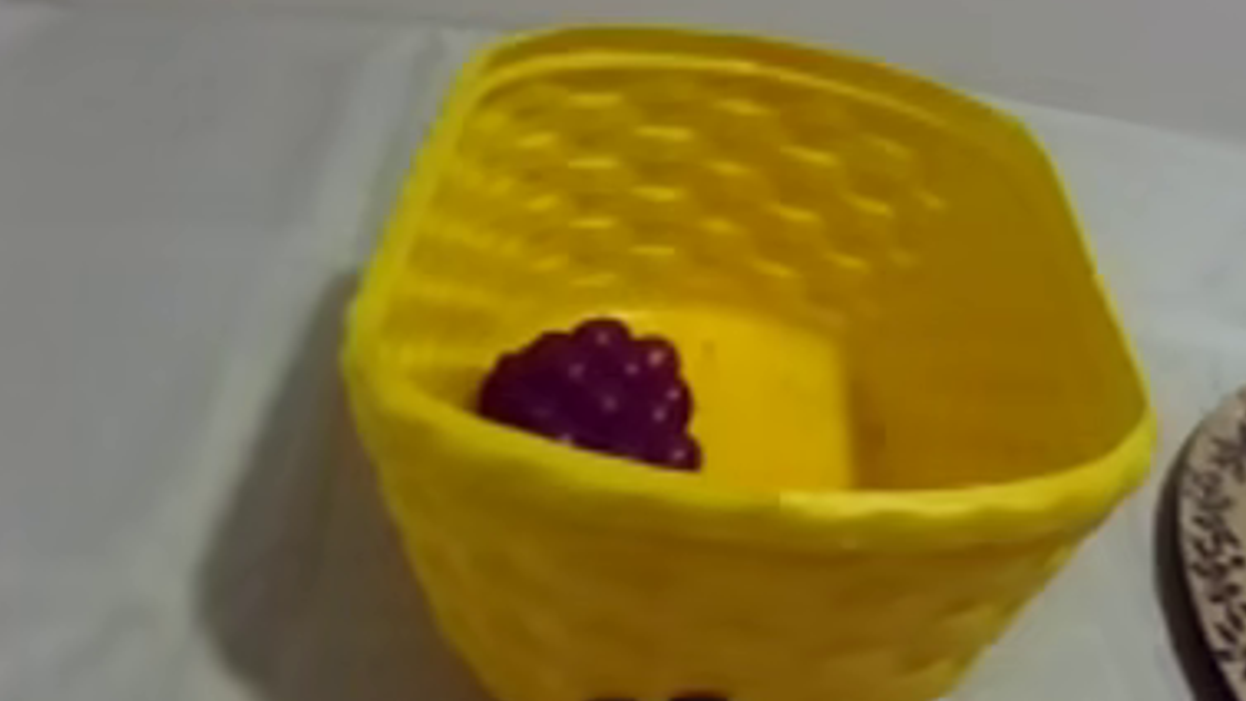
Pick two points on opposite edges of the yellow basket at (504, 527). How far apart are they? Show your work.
Actual size: about 18.5 cm
Opposite edges: (344, 332), (1149, 467)
Size in the image = sqrt((1149 - 344)^2 + (467 - 332)^2) = 816 px
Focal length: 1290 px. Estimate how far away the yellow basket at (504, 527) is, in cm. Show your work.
Depth = focal length * actual size / size in the image = 1290 * 18.5 / 816 = 29.2 cm
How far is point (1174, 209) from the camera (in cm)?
61.6
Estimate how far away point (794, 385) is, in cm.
46.0
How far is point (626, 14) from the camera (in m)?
0.66
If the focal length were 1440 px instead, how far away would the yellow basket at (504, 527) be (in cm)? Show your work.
Depth = focal length * actual size / size in the image = 1440 * 18.5 / 816 = 32.6 cm
